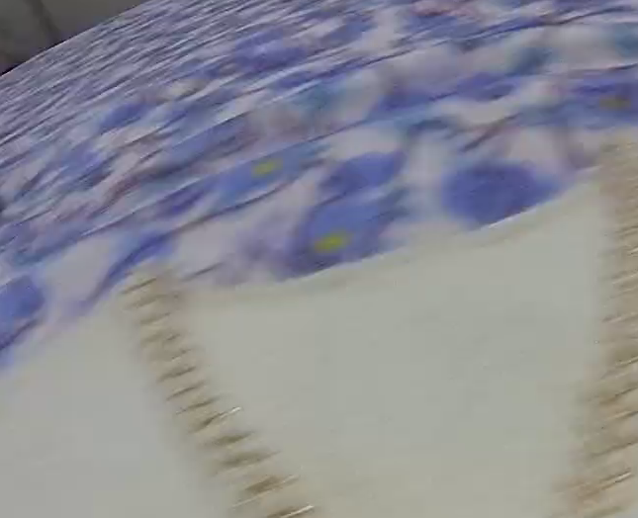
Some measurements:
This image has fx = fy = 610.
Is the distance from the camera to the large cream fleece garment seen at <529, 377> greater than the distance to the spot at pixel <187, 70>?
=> no
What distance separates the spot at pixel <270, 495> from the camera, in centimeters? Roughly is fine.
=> 14 centimeters
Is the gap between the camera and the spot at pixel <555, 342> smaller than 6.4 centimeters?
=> no
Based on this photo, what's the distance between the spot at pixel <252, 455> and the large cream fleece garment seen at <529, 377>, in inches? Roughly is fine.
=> 3 inches
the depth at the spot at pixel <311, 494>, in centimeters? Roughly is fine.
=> 14 centimeters
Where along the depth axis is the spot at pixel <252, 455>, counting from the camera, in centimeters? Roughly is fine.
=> 16 centimeters
